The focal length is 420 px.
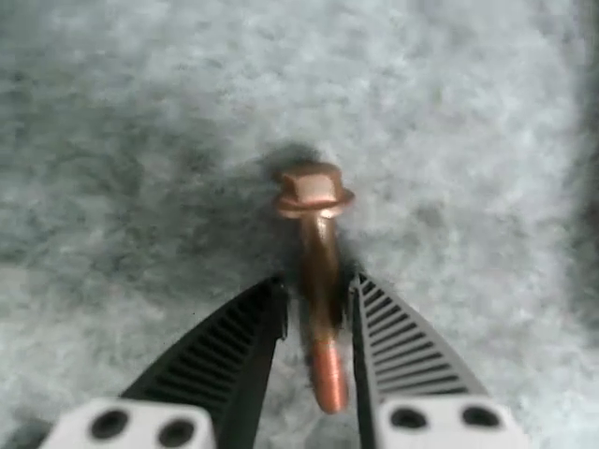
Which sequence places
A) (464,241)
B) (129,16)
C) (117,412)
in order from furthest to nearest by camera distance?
(464,241)
(129,16)
(117,412)

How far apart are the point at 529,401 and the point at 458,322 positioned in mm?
41

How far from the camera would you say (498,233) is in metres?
0.133

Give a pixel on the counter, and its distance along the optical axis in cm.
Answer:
(113, 139), 11.7 cm

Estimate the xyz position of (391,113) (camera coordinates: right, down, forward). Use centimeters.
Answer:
(2.6, -3.2, 12.2)

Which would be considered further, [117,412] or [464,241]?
[464,241]

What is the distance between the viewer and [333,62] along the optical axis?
0.118 m

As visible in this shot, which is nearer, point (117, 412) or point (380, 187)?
point (117, 412)

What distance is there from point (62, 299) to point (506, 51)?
14.8 cm

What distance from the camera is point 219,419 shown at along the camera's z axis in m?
0.078

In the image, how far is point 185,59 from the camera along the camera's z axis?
0.376 ft

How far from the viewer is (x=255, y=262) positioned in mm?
128

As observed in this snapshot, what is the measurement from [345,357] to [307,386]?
0.054 ft

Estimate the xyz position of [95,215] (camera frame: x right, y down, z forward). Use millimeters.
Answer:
(-58, -2, 121)

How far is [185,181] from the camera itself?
0.121 m

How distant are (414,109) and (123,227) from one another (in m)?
0.091

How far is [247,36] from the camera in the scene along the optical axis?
0.115 m

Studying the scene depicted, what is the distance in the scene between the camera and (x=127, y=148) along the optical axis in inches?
4.64
